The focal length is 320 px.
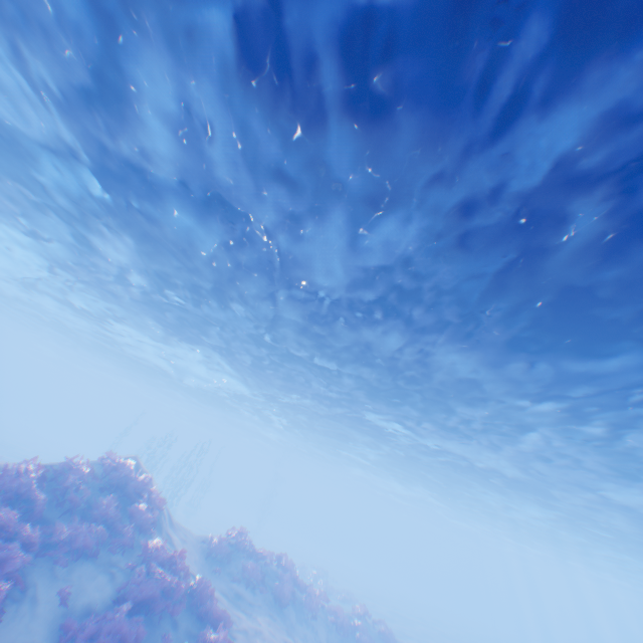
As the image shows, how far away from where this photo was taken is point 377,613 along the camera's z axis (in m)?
29.5

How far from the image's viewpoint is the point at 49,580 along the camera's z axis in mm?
9266

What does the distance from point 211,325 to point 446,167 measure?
1662 cm

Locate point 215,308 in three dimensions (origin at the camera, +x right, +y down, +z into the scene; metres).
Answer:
(-5.89, -0.70, 17.88)

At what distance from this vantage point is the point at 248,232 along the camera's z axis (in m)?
11.4

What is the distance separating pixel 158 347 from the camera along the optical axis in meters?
29.6

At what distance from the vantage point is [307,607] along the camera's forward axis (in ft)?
57.9

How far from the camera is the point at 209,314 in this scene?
1889 cm

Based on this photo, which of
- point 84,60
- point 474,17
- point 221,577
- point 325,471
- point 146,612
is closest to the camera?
point 474,17

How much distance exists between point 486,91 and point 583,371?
9984 millimetres

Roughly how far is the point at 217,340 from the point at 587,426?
67.8 feet

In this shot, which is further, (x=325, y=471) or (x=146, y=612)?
(x=325, y=471)

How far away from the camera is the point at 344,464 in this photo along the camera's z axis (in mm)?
48500

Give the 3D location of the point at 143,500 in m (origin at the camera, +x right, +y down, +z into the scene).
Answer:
(-7.41, 7.46, 13.37)

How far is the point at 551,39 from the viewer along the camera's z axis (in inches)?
195

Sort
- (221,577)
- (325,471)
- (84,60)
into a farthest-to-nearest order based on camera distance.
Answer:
(325,471)
(221,577)
(84,60)

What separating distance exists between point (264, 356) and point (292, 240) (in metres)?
12.0

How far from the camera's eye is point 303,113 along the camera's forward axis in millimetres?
7219

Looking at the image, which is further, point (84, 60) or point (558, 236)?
point (84, 60)

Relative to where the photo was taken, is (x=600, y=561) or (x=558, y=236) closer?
(x=558, y=236)

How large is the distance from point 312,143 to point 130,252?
12408 mm

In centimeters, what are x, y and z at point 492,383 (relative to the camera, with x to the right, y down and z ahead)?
(741, 267, 1390)

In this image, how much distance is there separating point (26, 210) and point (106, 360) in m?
36.5
